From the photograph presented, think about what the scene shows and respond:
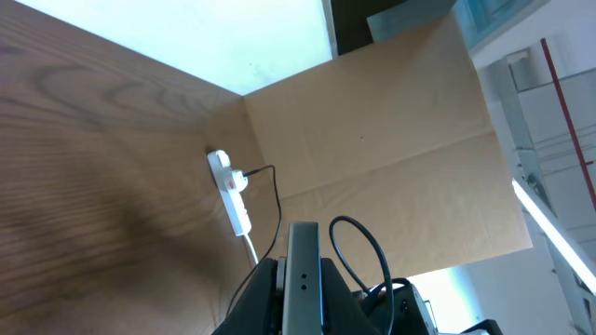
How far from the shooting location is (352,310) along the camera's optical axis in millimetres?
63

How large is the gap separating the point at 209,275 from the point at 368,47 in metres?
0.853

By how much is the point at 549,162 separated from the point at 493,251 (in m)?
2.357

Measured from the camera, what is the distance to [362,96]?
1.032 m

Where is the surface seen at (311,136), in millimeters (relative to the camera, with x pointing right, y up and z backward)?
(40, 113, -1083)

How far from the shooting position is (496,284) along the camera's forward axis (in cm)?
309.7

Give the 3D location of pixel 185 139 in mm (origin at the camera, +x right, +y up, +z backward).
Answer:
(-243, 61, -640)

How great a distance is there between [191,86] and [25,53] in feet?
1.355

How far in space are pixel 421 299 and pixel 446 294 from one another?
3.454 metres

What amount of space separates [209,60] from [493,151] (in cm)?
89.4

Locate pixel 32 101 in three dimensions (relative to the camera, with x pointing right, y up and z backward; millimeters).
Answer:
(-301, 74, -335)

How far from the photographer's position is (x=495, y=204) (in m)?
0.976

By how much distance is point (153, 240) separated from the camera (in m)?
0.448

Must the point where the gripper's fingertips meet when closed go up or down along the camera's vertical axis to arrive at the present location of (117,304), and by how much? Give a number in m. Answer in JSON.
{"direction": "down", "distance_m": 0.130}

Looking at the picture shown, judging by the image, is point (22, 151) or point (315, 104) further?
point (315, 104)

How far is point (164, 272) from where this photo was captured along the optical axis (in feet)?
1.474

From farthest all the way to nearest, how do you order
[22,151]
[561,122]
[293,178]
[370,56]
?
[561,122], [293,178], [370,56], [22,151]

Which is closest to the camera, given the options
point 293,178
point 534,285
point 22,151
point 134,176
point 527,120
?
point 22,151

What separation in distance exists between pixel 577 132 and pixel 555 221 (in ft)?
2.481

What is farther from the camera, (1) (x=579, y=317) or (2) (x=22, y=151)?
(1) (x=579, y=317)

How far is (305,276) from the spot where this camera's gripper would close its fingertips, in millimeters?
19

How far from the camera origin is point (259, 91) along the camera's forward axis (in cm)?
111.3

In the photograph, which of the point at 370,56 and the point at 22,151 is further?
the point at 370,56

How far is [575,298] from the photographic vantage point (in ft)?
9.280

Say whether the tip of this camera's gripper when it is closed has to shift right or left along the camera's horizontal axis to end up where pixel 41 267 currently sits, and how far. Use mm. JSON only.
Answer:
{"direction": "left", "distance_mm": 250}

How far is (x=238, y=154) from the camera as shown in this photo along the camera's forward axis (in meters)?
0.915

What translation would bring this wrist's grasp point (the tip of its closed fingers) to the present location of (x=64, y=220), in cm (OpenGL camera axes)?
(-25.7, -2.4, -23.3)
